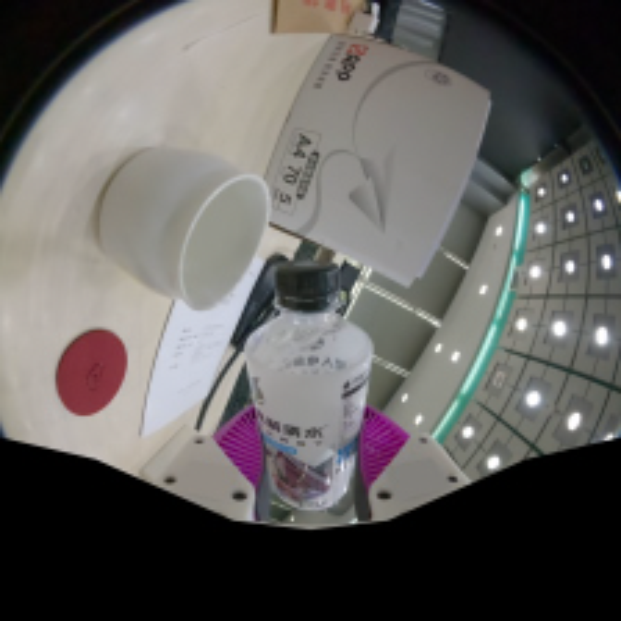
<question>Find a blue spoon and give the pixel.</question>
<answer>not in frame</answer>
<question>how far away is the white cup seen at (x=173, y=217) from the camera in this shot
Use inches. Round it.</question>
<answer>3 in</answer>
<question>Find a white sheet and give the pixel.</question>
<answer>(x=187, y=361)</answer>
